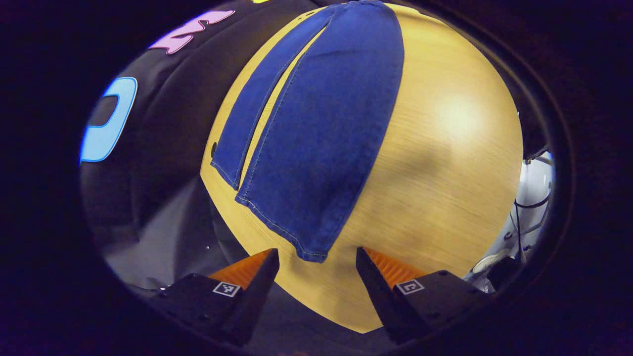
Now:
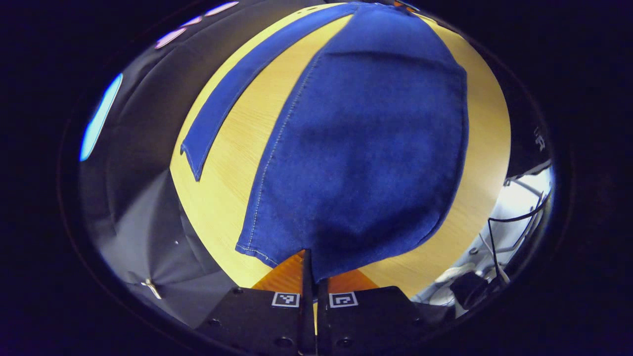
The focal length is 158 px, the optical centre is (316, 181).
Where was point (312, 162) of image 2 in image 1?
[314, 127]
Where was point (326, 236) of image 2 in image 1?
[329, 177]
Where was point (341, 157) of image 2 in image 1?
[333, 119]
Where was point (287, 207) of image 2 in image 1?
[299, 164]
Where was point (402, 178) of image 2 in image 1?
[376, 121]
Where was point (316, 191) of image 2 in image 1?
[319, 146]
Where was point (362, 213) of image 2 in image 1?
[352, 152]
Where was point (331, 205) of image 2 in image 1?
[330, 153]
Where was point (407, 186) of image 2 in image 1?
[380, 125]
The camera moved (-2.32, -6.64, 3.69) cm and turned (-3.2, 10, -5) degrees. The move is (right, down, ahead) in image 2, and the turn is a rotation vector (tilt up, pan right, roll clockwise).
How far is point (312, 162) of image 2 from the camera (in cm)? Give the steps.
In image 1: (314, 127)
Lens distortion: too large to triangulate
Depth by eye ≈ 14.0 cm
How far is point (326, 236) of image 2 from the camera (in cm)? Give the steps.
In image 1: (329, 177)
Lens distortion: too large to triangulate
Depth by eye ≈ 12.7 cm
